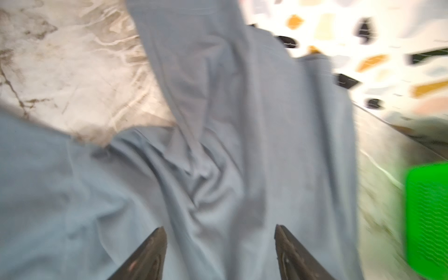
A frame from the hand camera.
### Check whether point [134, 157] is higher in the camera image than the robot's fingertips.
yes

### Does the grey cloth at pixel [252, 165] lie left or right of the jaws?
right

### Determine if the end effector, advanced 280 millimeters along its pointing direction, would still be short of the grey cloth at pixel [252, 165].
no

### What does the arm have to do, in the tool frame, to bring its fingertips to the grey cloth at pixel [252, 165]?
right by 46 millimeters; down by 33 millimeters; forward by 121 millimeters

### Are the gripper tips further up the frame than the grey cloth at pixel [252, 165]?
no

